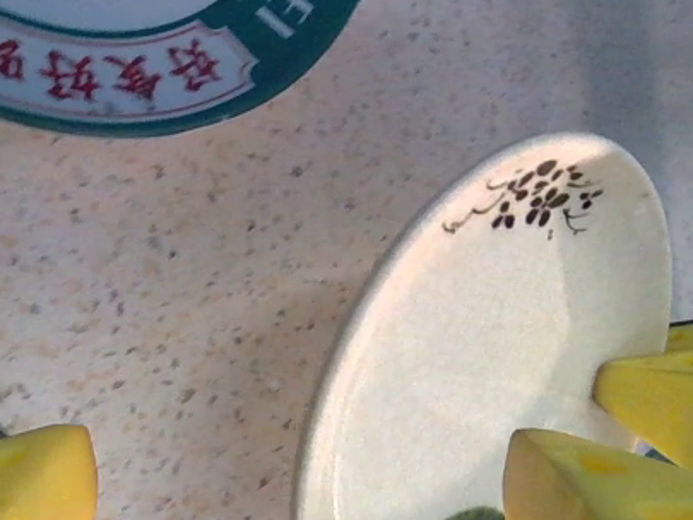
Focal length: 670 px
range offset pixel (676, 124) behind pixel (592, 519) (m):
0.328
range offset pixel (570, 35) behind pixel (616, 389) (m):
0.079
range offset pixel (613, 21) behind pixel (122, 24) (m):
0.190
